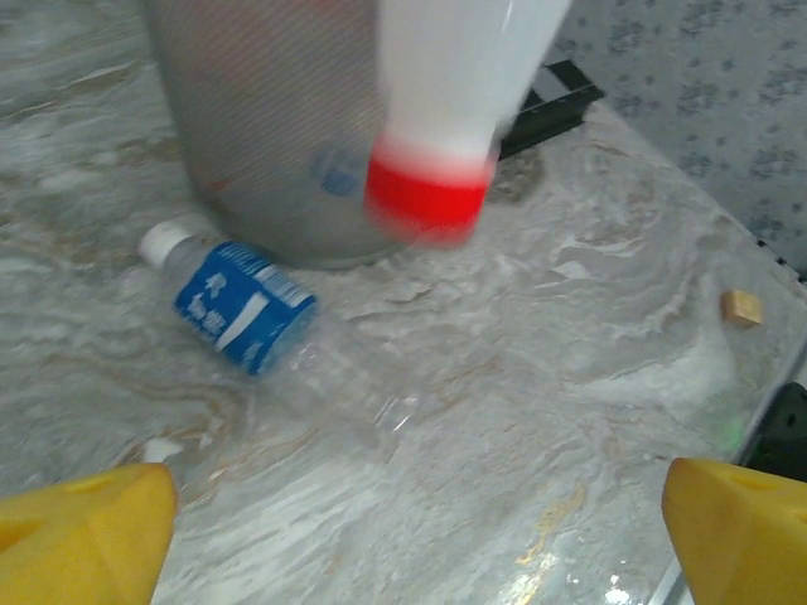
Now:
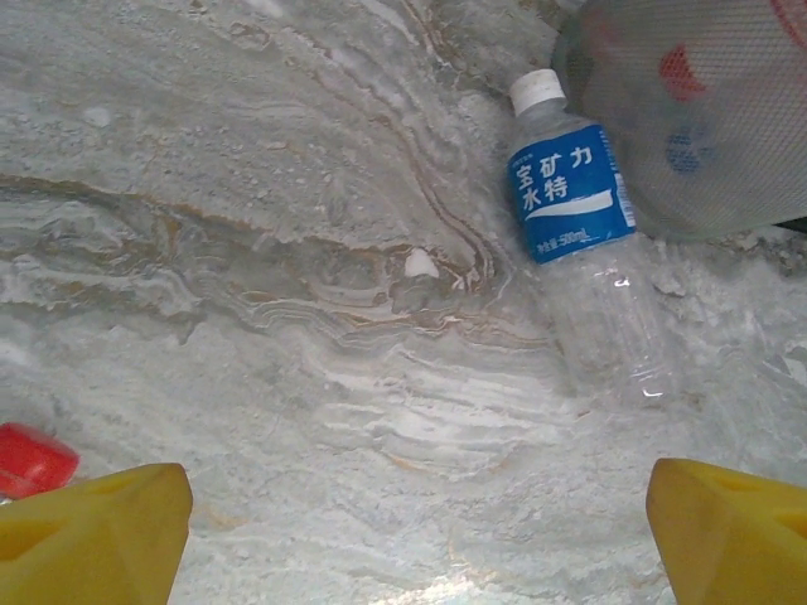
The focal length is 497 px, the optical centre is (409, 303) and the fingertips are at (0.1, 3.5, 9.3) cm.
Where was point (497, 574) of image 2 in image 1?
out of view
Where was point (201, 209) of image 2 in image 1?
out of view
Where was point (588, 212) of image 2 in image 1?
[249, 323]
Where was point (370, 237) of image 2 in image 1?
[96, 466]
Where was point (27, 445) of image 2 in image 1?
out of view
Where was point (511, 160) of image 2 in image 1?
[180, 313]
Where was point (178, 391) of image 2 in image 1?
out of view
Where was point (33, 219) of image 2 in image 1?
out of view
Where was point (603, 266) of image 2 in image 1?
[294, 353]
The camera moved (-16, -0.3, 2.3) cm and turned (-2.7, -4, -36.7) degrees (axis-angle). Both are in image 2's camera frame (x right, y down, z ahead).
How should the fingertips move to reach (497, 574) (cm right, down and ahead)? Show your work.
Match in image 1: out of view, so can't triangulate
Depth: about 27.7 cm
Right of the camera: about 4.9 cm
Down from the camera: about 15.3 cm
Offset = (right, down, depth) - fingertips = (4.9, 15.3, 27.7) - (0.1, 3.5, 9.3) = (4.8, 11.8, 18.4) cm
Between the fingers? no
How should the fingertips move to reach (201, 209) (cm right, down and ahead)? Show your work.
Match in image 1: out of view, so can't triangulate
Depth: about 24.7 cm
Right of the camera: about -10.5 cm
Down from the camera: about -4.7 cm
Offset = (right, down, depth) - fingertips = (-10.5, -4.7, 24.7) - (0.1, 3.5, 9.3) = (-10.6, -8.2, 15.4) cm
Between the fingers? no
